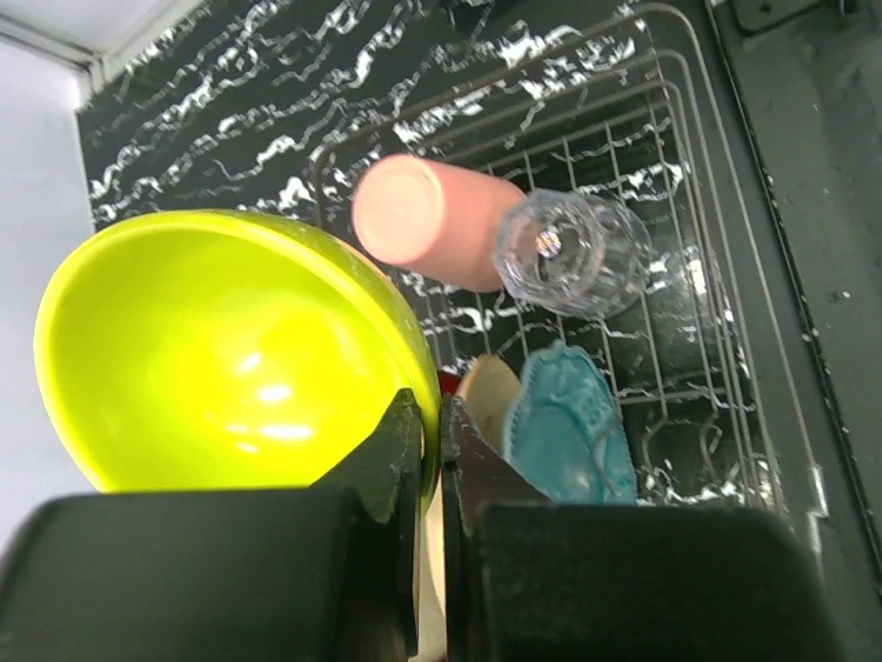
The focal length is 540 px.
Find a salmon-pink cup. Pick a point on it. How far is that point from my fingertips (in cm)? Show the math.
Where the fingertips would meet: pixel (436, 406), depth ≈ 14.9 cm
Salmon-pink cup: pixel (427, 217), depth ≈ 29.0 cm
Forward = object depth − fingertip depth = 29.0 − 14.9 = 14.1 cm
Right of the fingertips ≈ -0.6 cm
Down from the fingertips ≈ -8.3 cm
Straight-line distance = √(forward² + right² + down²) = √(14.1² + (-0.6)² + (-8.3)²) = 16.4 cm
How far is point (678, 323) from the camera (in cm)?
37.1
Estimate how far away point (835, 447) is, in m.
0.330
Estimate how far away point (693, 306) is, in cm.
36.6
